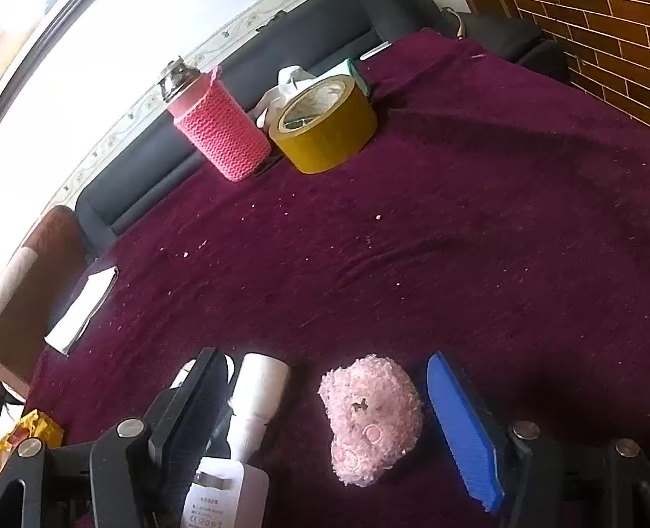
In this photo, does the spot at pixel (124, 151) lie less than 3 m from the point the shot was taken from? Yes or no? yes
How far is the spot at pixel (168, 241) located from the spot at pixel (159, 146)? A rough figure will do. 1.1 m
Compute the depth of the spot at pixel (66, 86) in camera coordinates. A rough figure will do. 1.3 m
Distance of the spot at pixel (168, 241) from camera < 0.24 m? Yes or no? no
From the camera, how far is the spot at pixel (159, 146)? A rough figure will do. 1.4 m
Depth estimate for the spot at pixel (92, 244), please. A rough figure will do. 1.5 m
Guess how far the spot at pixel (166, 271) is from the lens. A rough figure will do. 0.4 m
